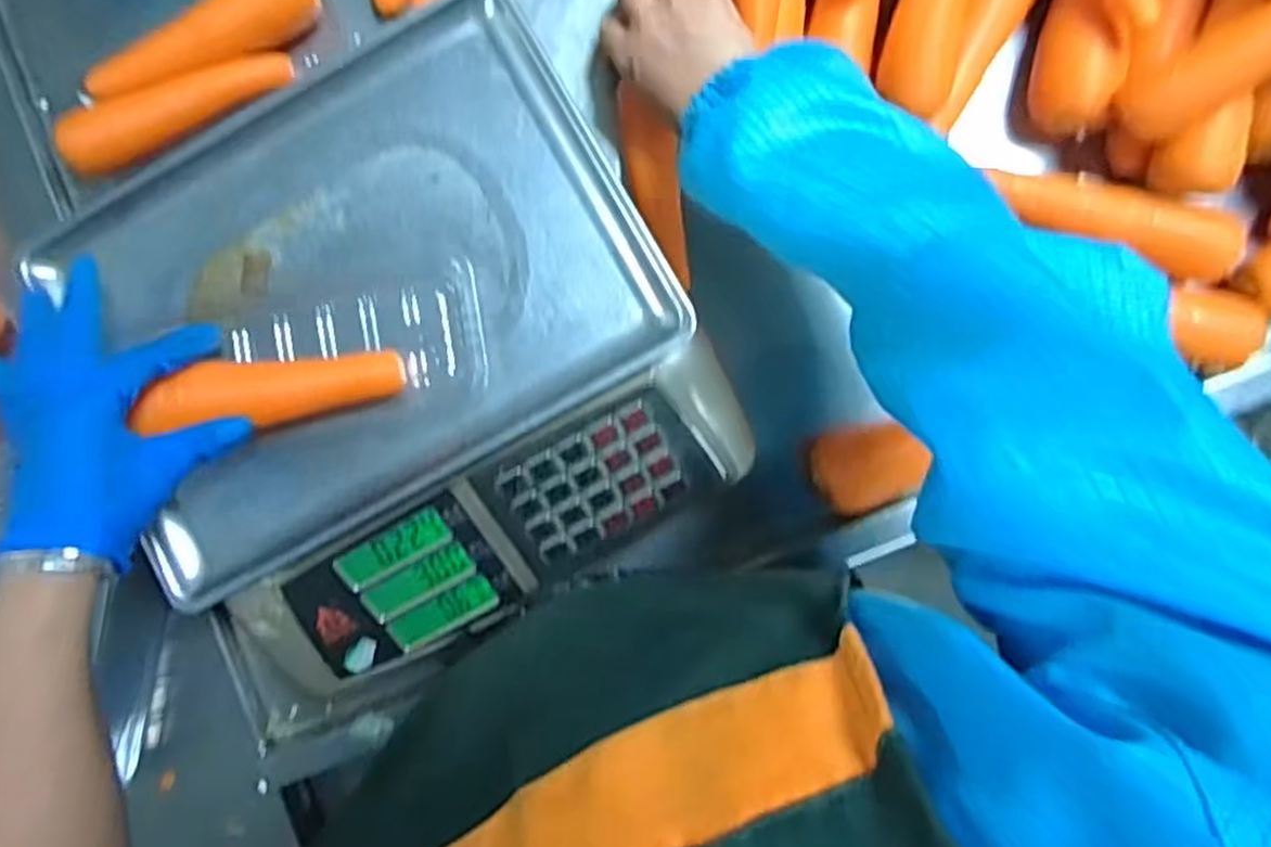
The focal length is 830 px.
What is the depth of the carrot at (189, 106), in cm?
58.0
